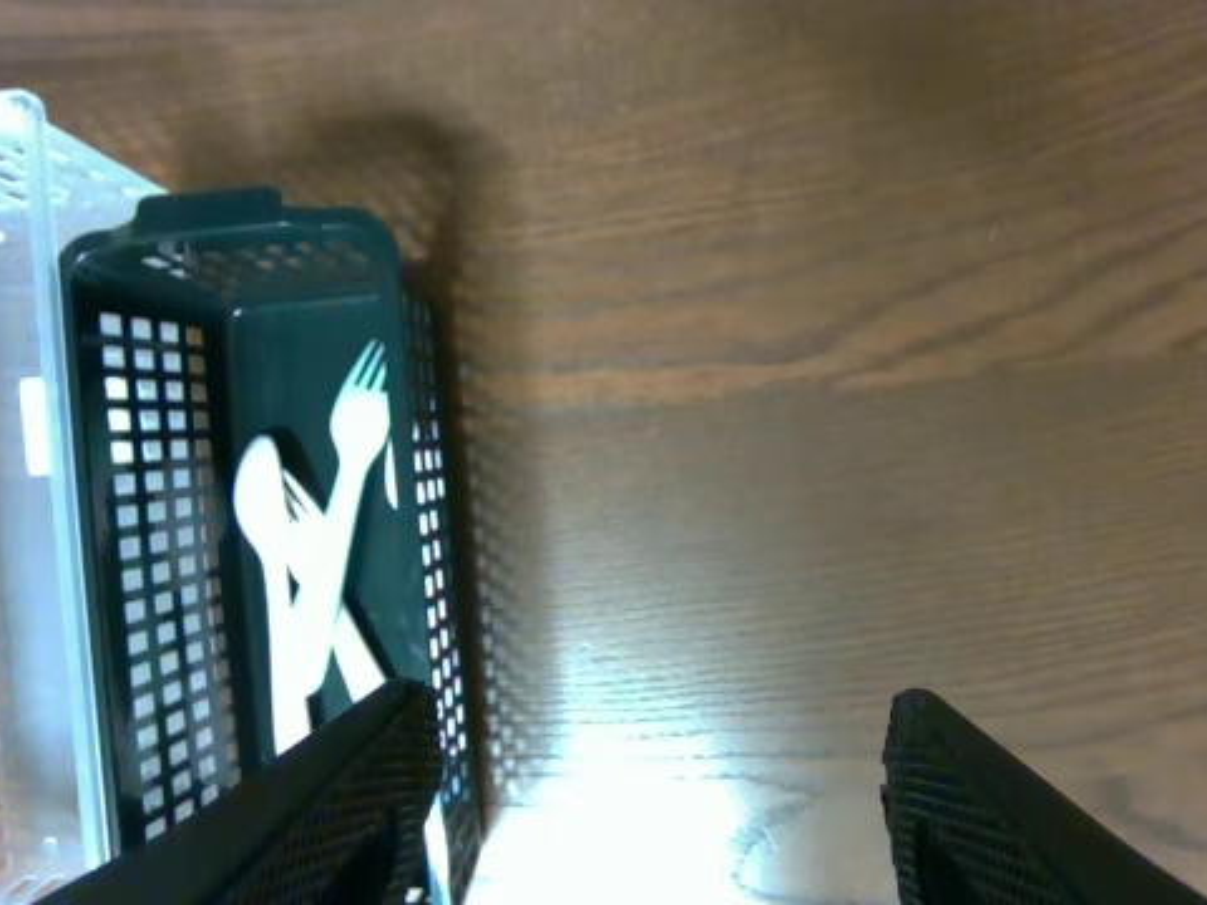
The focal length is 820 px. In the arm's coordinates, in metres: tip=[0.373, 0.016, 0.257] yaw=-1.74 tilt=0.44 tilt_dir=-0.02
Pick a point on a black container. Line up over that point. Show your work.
Black container: pixel (237, 292)
Where the gripper would land: (700, 532)
Offset right in the image ≈ -0.201 m
Offset up in the image ≈ 0.104 m
Image right, in the arm's axes = (cos(yaw), sin(yaw)) = (cos(-1.74), sin(-1.74)) = (-0.168, -0.986)
Image up, in the arm's axes = (-sin(yaw), cos(yaw)) = (0.986, -0.168)
Move = offset right × image right + offset up × image up = -0.201 × (-0.168, -0.986) + 0.104 × (0.986, -0.168) = (0.136, 0.181) m
Target = tip + move = (0.373, 0.016) + (0.136, 0.181) = (0.509, 0.197) m
Length of the move = √(0.136² + 0.181²) = 0.226 m
Already lined up (within 0.02 m)? 0.226 ≥ 0.02, so no
